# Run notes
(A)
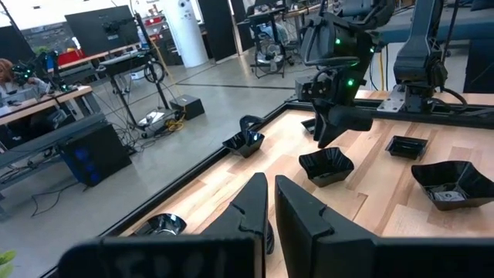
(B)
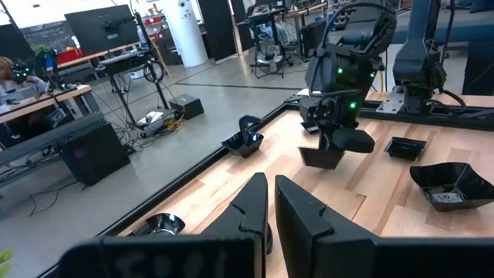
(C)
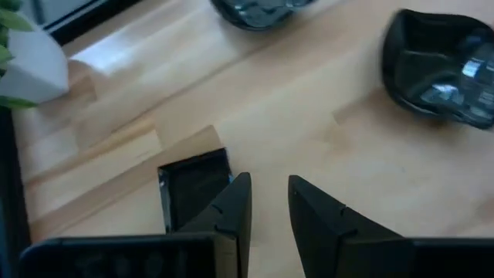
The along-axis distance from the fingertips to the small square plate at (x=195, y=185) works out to 8.2 cm.
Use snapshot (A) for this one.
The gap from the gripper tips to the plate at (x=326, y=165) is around 41.3 cm.
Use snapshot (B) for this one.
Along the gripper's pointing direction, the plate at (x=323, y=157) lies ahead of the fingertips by 35.4 cm.
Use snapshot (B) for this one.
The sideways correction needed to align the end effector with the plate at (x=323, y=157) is 13.5 cm right.
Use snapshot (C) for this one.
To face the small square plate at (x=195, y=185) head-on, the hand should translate 5.4 cm left and 4.8 cm down.
